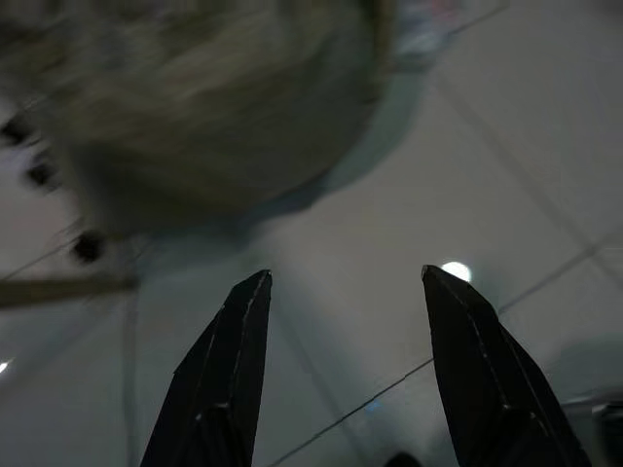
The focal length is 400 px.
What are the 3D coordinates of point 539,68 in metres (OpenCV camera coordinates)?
(0.513, -0.374, 0.900)

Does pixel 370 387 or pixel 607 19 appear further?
pixel 607 19

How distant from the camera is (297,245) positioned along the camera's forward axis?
2.751 feet

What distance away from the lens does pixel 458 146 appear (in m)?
0.86

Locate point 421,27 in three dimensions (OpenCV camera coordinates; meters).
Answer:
(0.245, -0.468, 0.902)

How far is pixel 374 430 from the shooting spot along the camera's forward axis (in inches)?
26.23

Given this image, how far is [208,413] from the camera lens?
2.64 inches

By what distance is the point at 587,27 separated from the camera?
92.1 centimetres

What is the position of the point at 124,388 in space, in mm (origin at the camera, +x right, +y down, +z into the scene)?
(-361, 296, 748)

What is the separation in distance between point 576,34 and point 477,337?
1127 millimetres

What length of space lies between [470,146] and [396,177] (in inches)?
6.90

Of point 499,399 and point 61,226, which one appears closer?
point 499,399

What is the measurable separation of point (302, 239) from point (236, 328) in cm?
75.9

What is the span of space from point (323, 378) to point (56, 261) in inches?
23.85

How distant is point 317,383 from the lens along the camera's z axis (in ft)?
2.30

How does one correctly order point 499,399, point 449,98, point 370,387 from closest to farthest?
point 499,399
point 370,387
point 449,98

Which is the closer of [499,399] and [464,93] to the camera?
[499,399]

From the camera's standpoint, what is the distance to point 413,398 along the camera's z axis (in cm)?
68.0

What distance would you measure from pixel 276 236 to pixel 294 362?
26.5cm

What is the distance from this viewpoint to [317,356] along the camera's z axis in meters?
0.72

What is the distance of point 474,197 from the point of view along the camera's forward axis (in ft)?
2.71

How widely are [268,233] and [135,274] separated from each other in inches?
11.49

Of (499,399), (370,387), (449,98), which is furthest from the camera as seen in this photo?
(449,98)
